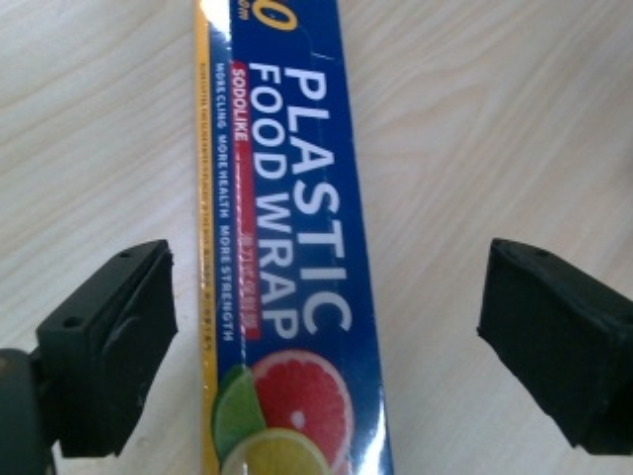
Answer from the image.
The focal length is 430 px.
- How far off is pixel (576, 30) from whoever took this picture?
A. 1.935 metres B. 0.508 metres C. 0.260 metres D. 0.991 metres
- C
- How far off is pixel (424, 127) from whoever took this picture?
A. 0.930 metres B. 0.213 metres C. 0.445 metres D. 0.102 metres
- B
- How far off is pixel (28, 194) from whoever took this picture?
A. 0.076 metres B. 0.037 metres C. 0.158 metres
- C
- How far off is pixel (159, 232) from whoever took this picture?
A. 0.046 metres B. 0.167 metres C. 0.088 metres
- B
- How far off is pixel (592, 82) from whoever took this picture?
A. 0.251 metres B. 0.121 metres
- A
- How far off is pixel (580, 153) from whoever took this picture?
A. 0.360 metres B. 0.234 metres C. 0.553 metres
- B
